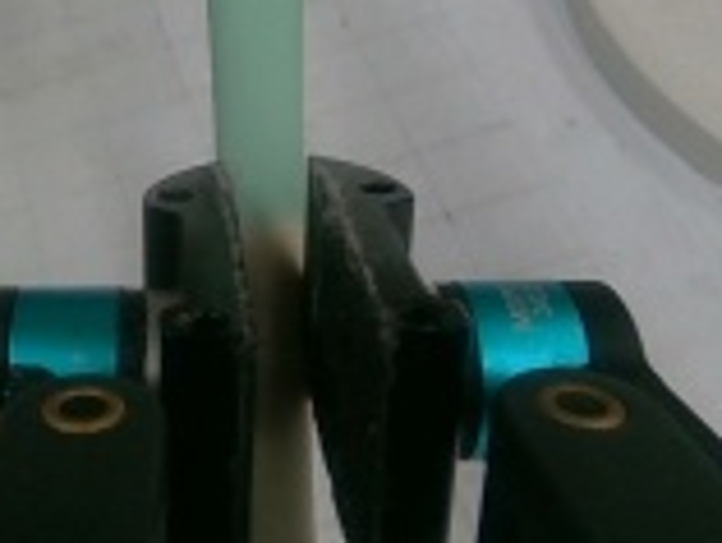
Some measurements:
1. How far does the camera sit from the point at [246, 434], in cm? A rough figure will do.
~8 cm.
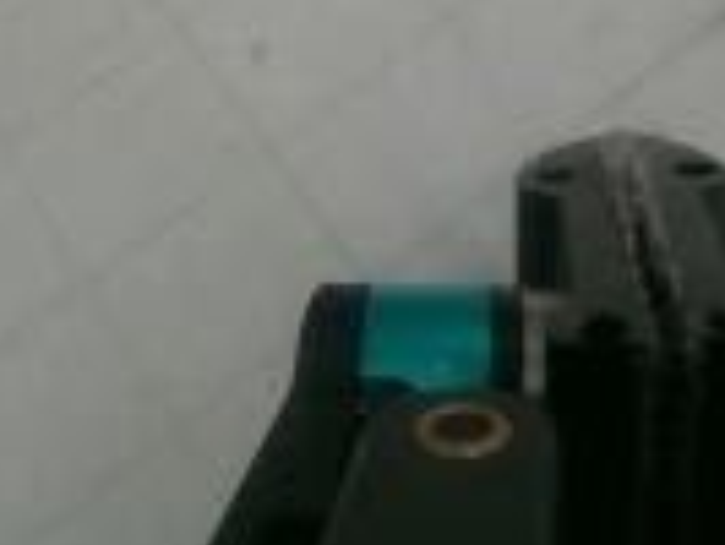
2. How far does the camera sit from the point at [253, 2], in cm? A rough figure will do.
~13 cm.
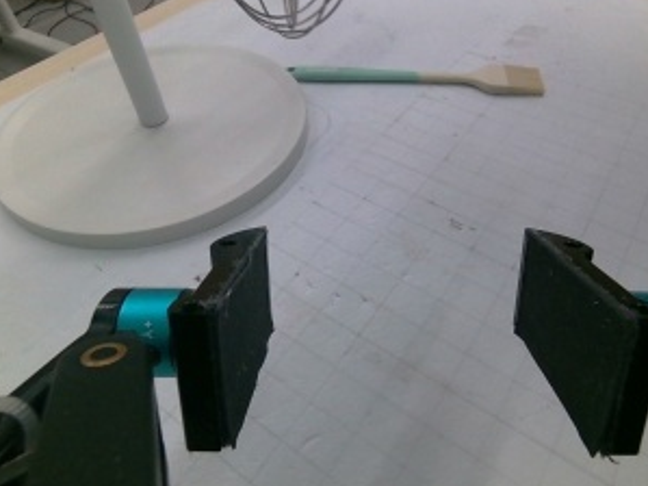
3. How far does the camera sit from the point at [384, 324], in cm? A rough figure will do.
~23 cm.
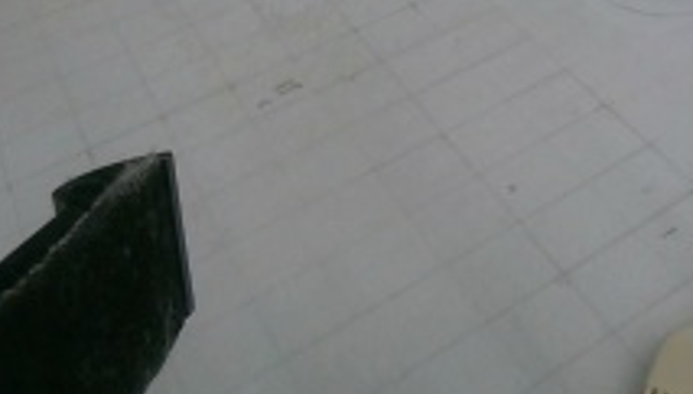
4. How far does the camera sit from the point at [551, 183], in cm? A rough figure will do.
~20 cm.
